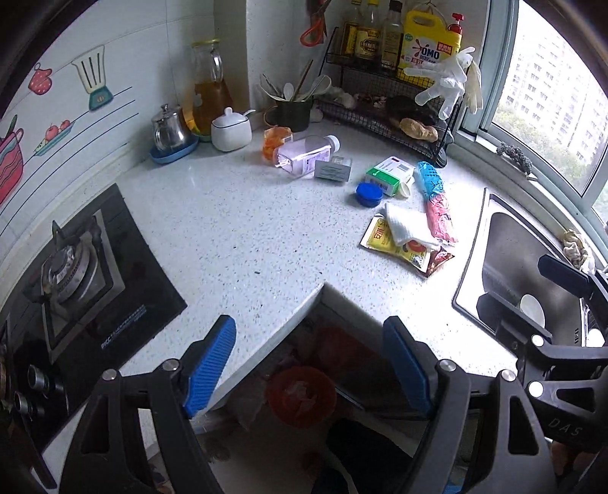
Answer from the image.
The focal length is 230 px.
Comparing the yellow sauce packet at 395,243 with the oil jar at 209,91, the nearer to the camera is the yellow sauce packet.
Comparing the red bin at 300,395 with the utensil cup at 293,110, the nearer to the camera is the utensil cup.
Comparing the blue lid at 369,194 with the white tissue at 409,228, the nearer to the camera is the white tissue.
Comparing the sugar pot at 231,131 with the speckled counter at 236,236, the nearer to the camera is the speckled counter.
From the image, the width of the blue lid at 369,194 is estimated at 1.8 inches.
